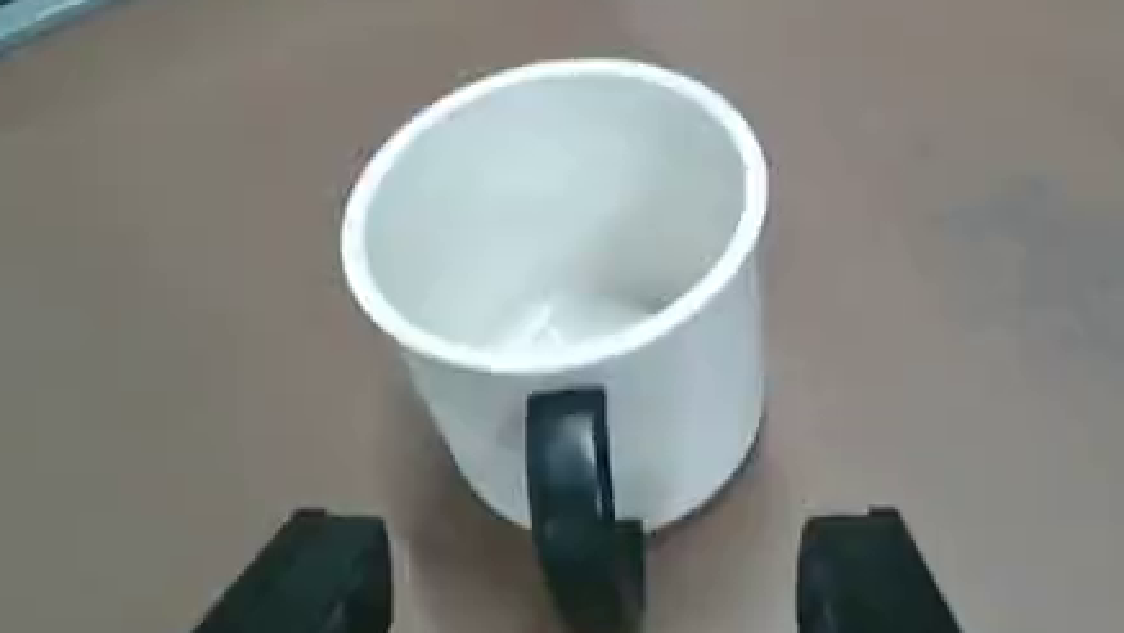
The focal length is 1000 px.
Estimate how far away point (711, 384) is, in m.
0.218
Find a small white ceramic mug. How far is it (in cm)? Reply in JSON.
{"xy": [549, 238], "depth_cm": 28.3}
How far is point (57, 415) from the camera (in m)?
0.300
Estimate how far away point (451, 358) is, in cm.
19.1
